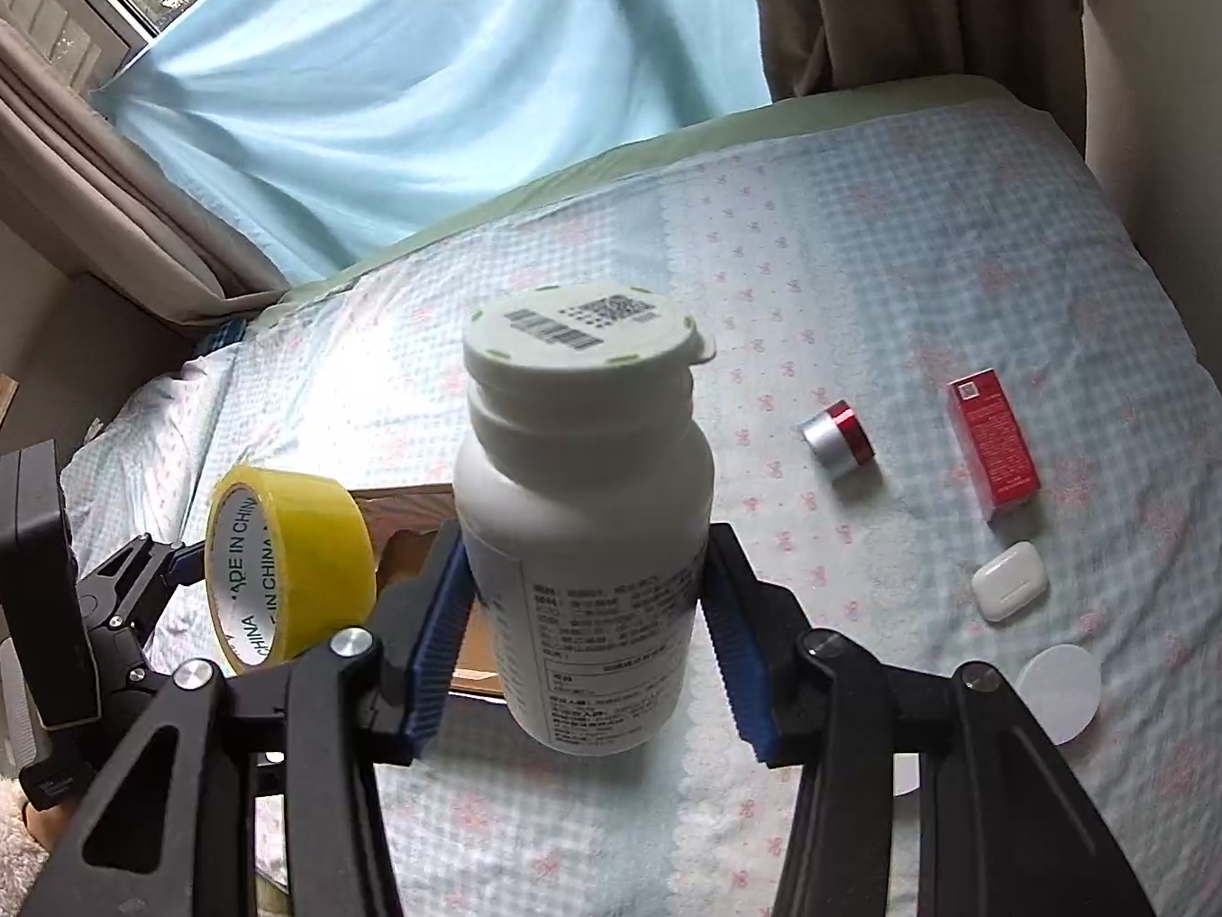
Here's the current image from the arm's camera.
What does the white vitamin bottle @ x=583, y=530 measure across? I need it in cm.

4.4 centimetres.

